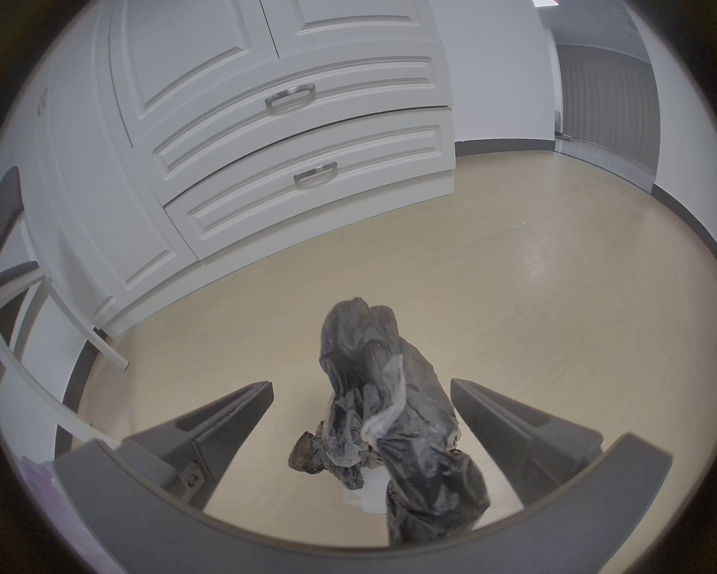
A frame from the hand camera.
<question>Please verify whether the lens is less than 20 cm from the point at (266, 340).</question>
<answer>no</answer>
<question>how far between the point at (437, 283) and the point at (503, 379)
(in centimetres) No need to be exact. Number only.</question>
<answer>17</answer>
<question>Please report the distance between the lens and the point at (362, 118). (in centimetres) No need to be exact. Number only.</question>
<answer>36</answer>
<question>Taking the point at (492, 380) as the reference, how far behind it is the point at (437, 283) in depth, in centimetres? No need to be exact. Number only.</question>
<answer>13</answer>
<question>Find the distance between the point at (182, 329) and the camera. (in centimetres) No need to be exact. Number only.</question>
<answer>39</answer>
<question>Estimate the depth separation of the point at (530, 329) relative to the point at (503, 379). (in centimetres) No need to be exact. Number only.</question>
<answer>3</answer>
